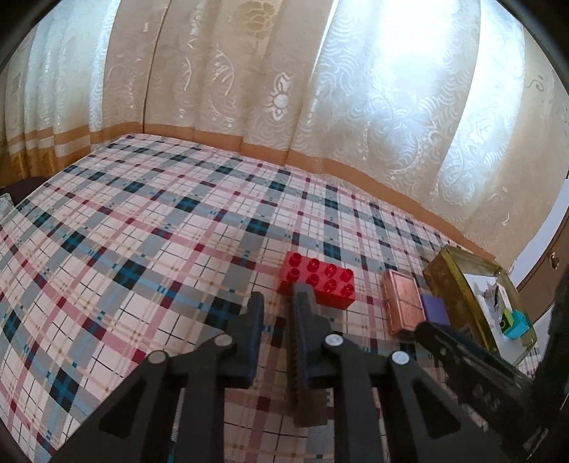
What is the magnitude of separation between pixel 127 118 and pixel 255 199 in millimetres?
366

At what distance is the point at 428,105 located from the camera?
0.855 ft

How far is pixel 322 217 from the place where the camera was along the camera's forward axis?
0.285 metres

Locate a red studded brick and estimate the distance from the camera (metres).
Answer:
[318,280], 0.167 metres

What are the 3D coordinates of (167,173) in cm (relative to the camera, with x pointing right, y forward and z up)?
(-16.1, 26.3, 8.2)

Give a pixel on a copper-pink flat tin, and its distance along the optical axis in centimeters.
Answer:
[402,303], 17.8 centimeters

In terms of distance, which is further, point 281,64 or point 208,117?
point 208,117

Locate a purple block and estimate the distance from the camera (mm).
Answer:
(435,308), 183 mm

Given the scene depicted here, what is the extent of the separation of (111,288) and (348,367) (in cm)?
16.6

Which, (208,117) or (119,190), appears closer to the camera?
(119,190)

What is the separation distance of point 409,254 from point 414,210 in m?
0.154

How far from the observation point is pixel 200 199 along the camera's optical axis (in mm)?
240

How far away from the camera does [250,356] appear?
0.066 m

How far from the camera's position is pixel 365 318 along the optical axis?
0.576ft

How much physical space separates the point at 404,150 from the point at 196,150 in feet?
1.206

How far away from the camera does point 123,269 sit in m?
0.139

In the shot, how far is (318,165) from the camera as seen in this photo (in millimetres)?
370

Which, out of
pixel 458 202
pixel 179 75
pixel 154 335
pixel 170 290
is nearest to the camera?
pixel 154 335

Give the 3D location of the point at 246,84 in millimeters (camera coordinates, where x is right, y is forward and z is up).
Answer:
(-60, 298, 244)

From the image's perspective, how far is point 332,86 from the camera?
278 mm
